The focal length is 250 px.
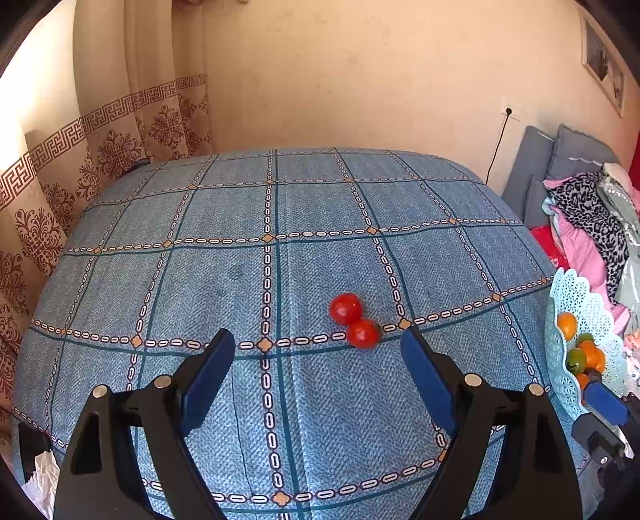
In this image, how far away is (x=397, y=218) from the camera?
0.320 m

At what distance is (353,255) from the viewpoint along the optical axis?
273 millimetres

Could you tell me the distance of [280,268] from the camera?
254 millimetres

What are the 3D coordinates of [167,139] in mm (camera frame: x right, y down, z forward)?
(-460, -381, 578)

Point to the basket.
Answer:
(580, 304)

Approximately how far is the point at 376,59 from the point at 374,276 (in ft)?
3.360

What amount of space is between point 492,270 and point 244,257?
30.3 centimetres

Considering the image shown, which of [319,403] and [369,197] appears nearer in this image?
[319,403]

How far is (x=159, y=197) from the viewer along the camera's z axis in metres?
0.326

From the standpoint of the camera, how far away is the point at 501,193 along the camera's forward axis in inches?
48.82

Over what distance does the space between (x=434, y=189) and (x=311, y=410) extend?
37.6 centimetres

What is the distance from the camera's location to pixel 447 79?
78.3cm

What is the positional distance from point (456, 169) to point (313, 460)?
0.560 metres

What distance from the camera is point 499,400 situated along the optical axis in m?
0.057

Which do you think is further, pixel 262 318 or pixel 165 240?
pixel 165 240

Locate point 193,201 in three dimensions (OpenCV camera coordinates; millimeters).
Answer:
(-181, -93, 320)

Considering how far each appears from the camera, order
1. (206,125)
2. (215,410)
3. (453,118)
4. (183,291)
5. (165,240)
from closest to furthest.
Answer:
(215,410)
(183,291)
(165,240)
(206,125)
(453,118)

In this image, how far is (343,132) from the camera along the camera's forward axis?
1004 mm

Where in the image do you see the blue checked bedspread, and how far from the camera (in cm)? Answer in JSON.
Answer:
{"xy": [240, 280], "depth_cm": 24.1}
